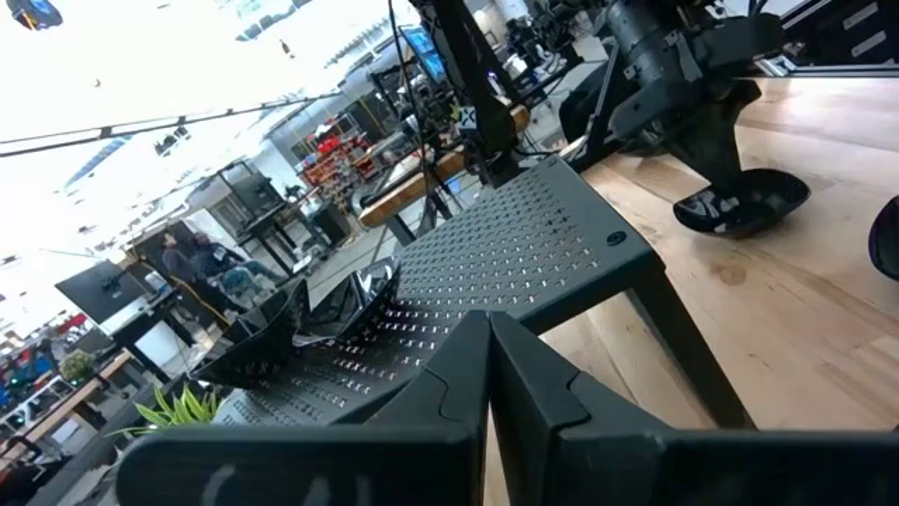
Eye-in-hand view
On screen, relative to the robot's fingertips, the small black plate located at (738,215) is higher.
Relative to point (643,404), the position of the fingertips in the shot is higher.
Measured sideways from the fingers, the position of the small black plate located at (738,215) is 220 mm right.
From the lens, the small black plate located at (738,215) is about 368 mm away.
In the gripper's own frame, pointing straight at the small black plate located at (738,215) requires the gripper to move down.
